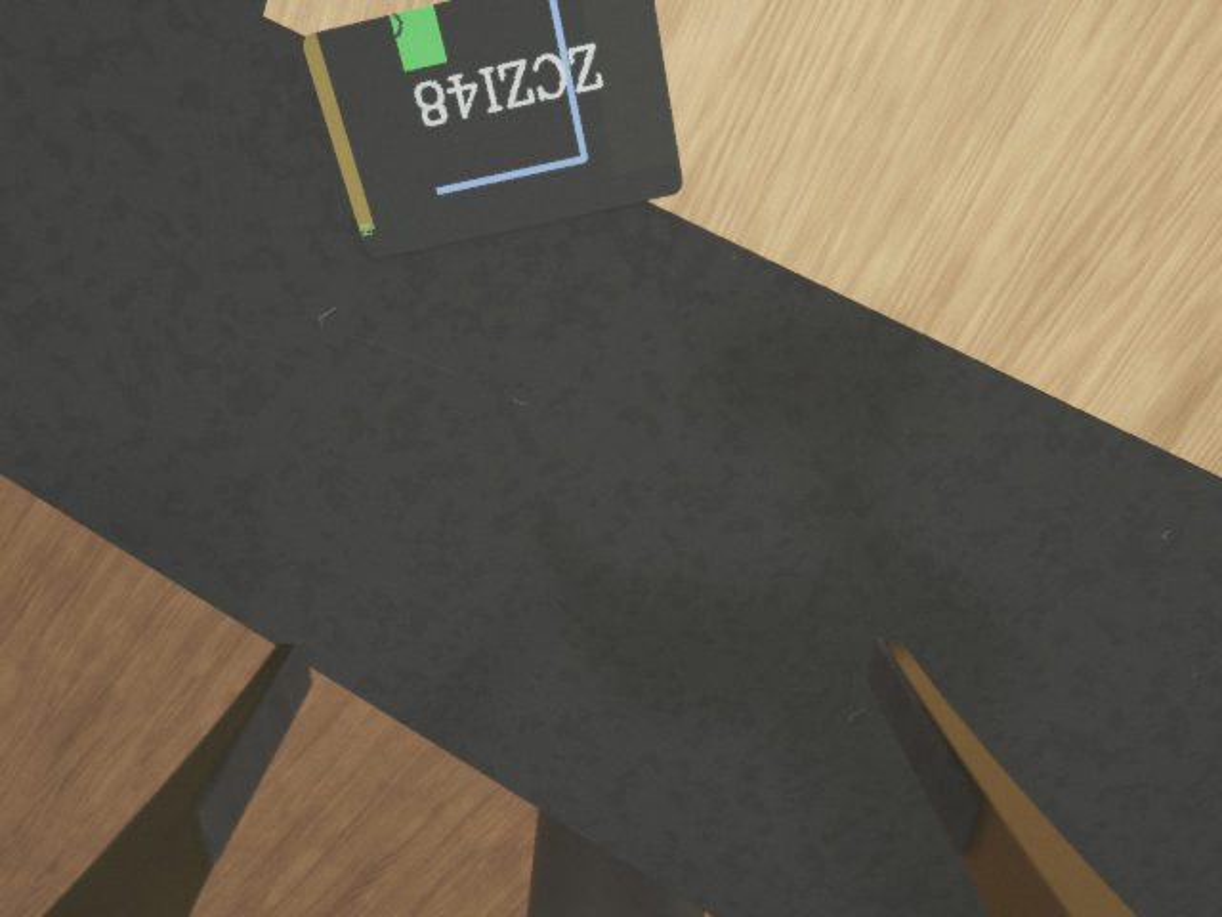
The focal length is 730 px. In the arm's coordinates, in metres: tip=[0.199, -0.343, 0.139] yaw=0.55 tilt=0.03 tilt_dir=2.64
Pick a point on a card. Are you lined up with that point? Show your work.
Card: pixel (495, 115)
Spot straight below the gripper: (599, 424)
Offset right in the image: about -0.028 m
Offset up in the image: about 0.081 m
Image right, in the arm's axes = (cos(yaw), sin(yaw)) = (cos(0.55), sin(0.55)) = (0.853, 0.523)
Image up, in the arm's axes = (-sin(yaw), cos(yaw)) = (-0.523, 0.853)
Move = offset right * image right + offset up * image up = -0.028 * (0.853, 0.523) + 0.081 * (-0.523, 0.853) = (-0.066, 0.054) m
Goal = tip + move = (0.199, -0.343) + (-0.066, 0.054) = (0.133, -0.289) m
Distance to move = sqrt((-0.066)^2 + 0.054^2) = 0.085 m
Lined up (within 0.02 m)? 0.085 >= 0.02, so no
